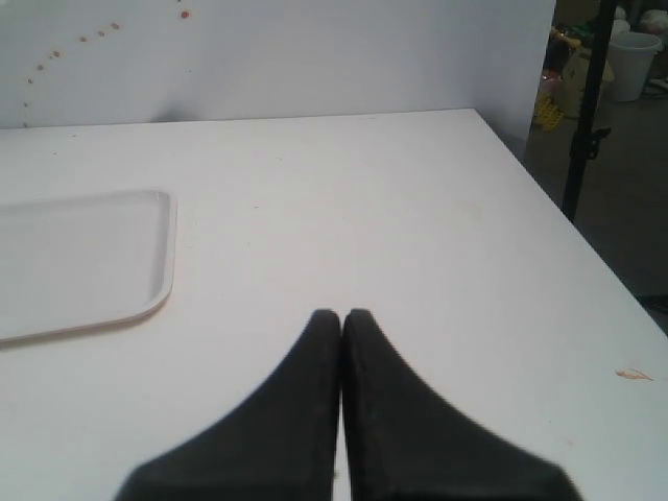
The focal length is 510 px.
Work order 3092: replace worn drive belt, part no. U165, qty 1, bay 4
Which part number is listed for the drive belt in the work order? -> U165
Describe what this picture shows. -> A dark gripper reaches over a mostly empty white tabletop with a shallow pale tray on the left, a white panel behind it, and some clutter in the background at the upper right.
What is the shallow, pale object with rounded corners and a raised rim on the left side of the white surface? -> It is a shallow tray.
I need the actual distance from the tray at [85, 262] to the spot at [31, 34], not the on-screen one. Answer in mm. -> 355 mm
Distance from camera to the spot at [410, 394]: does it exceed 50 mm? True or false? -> true
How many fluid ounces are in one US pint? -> 16 fluid ounces
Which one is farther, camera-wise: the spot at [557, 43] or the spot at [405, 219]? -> the spot at [557, 43]
